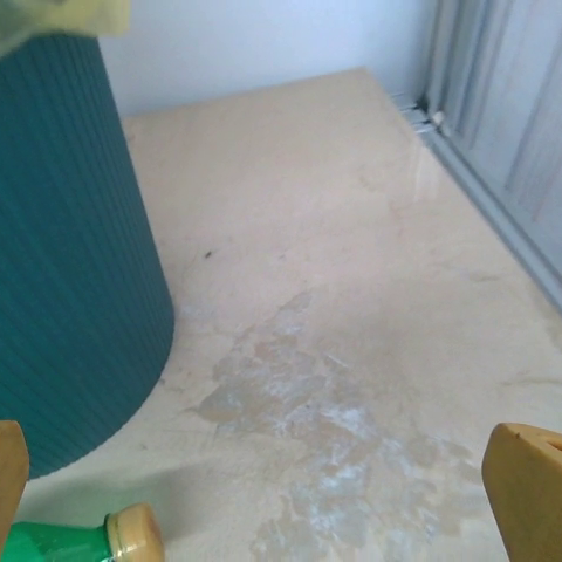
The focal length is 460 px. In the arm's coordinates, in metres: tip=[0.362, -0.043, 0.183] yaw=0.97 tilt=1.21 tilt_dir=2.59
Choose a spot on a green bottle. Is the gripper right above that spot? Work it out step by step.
Green bottle: pixel (128, 535)
Going straight down, the gripper lands: below the picture
Error right in the picture ≈ -0.071 m
Error up in the picture ≈ 0.013 m
Picture right, in the arm's axes = (cos(yaw), sin(yaw)) = (cos(0.97), sin(0.97)) = (0.565, 0.825)
Picture up, in the arm's axes = (-sin(yaw), cos(yaw)) = (-0.825, 0.565)
Move = error right * picture right + error up * picture up = -0.071 * (0.565, 0.825) + 0.013 * (-0.825, 0.565) = (-0.051, -0.051) m
New position = tip + move = (0.362, -0.043) + (-0.051, -0.051) = (0.311, -0.094) m
Length of the move = sqrt((-0.051)^2 + (-0.051)^2) = 0.072 m
Lined up (within 0.02 m)? 0.072 >= 0.02, so no
